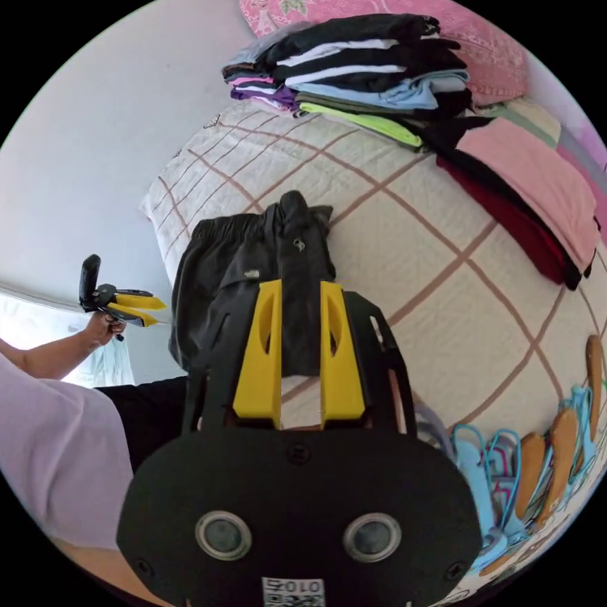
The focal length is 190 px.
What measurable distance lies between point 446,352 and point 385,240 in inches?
8.26

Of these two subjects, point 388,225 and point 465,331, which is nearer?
point 465,331

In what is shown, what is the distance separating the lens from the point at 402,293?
0.281 m

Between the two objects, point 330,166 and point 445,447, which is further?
point 330,166

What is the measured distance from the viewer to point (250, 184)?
0.473m

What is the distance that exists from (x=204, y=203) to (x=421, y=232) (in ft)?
2.080

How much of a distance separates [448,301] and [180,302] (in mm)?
514

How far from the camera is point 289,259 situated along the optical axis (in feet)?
0.935

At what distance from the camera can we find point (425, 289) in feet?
0.884

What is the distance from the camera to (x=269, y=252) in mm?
331

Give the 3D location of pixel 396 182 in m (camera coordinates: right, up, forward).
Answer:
(0.190, 0.248, 0.321)

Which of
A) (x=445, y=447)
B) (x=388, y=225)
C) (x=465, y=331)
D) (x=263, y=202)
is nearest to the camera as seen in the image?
(x=445, y=447)

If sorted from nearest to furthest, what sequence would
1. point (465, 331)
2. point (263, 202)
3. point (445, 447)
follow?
point (445, 447) → point (465, 331) → point (263, 202)

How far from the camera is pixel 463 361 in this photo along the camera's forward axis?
22.3 centimetres

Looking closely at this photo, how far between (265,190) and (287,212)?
0.646 feet

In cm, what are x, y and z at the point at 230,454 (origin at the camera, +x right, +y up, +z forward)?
(-2.1, -4.2, 4.2)

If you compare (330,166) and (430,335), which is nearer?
(430,335)

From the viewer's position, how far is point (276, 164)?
0.455 metres

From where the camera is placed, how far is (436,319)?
0.254 m

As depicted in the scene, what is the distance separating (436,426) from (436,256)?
0.871 feet

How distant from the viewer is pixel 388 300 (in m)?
0.287

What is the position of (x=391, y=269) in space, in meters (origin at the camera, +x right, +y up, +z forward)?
(0.146, 0.058, 0.296)

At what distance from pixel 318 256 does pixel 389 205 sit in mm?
185
